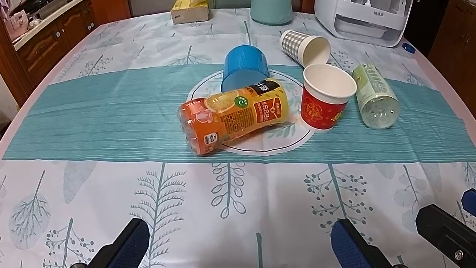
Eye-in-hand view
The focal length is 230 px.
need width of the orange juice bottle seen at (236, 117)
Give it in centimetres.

Approx. 5 cm

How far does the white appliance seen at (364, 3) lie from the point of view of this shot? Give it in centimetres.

Approx. 42 cm

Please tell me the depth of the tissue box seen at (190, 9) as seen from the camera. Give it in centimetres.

Approx. 51 cm

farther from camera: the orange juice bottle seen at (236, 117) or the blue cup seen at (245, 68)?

The blue cup

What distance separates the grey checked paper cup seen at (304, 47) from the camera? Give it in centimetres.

Approx. 35 cm

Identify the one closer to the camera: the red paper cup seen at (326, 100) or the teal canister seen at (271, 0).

The red paper cup

